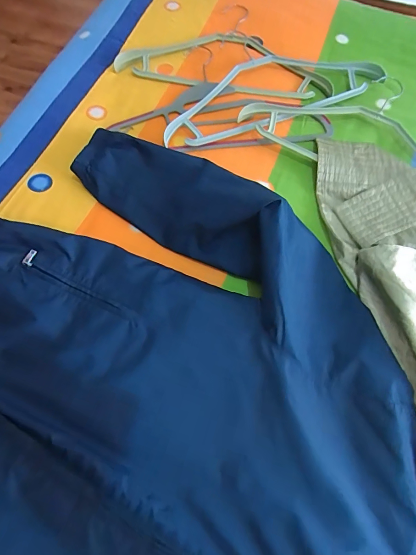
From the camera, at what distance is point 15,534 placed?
374 millimetres

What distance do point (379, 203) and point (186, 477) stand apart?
43.1cm

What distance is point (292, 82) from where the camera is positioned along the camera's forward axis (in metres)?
0.598

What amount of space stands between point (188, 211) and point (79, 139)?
250 mm

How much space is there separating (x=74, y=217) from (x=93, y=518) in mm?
383

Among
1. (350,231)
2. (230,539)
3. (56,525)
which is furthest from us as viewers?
(350,231)

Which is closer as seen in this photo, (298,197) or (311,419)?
(311,419)

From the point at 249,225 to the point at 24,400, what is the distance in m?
0.331

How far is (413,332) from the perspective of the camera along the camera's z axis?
38.4cm

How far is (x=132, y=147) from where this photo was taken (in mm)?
528

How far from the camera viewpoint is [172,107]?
1.878ft

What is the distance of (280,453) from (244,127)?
464 millimetres

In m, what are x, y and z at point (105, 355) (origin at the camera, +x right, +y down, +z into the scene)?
(-0.119, 0.089, 0.421)

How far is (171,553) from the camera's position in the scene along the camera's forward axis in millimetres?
339

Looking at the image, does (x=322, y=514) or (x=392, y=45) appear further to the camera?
(x=392, y=45)

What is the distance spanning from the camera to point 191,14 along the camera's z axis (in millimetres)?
635

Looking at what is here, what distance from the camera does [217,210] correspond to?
45.7 cm

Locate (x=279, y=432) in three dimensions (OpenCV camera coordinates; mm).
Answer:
(76, 160, 370)

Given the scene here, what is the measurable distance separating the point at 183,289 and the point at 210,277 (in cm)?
6.7

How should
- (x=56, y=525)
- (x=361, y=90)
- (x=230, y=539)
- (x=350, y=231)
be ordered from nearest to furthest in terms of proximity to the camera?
(x=230, y=539) → (x=56, y=525) → (x=350, y=231) → (x=361, y=90)

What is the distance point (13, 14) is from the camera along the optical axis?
133.8 centimetres

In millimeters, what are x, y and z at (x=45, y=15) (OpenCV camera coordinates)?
(-654, -1064, 1326)

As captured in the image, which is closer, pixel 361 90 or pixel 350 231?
pixel 350 231
